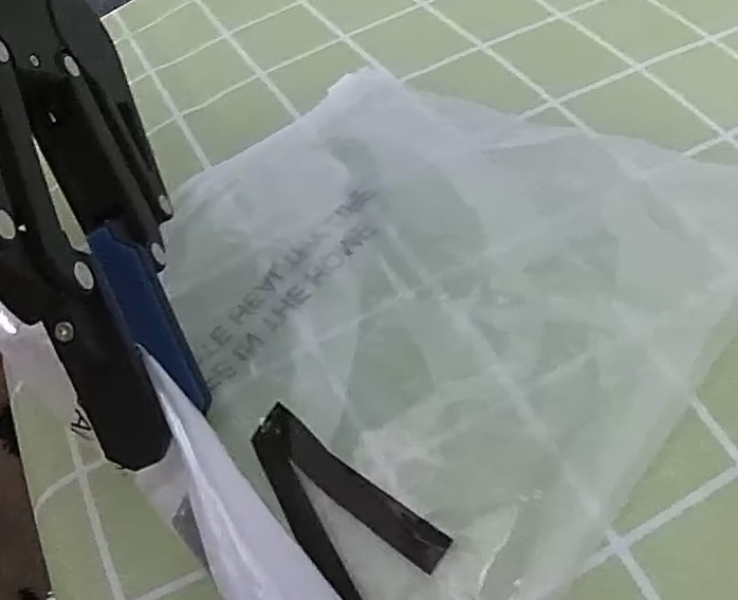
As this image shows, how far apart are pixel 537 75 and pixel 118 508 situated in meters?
0.21

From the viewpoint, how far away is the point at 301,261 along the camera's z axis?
264 mm

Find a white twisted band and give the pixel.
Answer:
[300, 578]

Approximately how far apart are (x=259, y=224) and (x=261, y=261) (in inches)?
0.66

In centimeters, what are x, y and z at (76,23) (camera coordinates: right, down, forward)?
(-8.5, -8.6, 21.5)

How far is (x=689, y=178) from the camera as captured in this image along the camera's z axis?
0.770ft

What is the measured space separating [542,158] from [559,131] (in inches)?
0.51

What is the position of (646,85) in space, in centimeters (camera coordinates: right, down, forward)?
(9.6, -7.8, 25.9)

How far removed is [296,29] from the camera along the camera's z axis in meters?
0.33

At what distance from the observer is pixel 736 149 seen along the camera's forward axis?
0.771 feet

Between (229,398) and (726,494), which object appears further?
(229,398)

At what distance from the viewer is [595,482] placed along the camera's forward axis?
19.7cm

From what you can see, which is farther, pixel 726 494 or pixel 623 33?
pixel 623 33

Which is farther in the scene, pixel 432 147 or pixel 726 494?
pixel 432 147

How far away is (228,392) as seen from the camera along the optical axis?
0.809 feet

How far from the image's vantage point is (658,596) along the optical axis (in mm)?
176

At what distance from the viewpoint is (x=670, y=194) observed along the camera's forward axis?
234 mm

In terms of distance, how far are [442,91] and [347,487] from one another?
0.15 meters
